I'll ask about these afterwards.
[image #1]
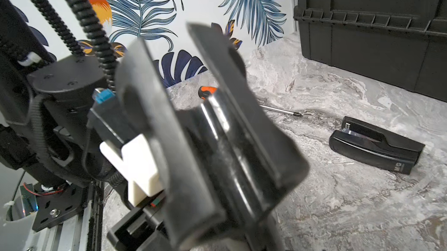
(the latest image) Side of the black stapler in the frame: right.
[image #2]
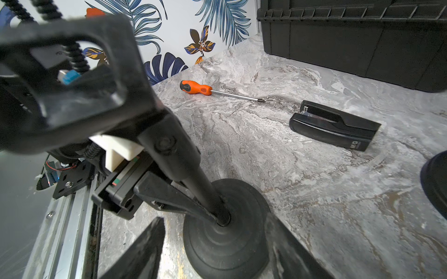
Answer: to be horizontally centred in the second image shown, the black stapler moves left.
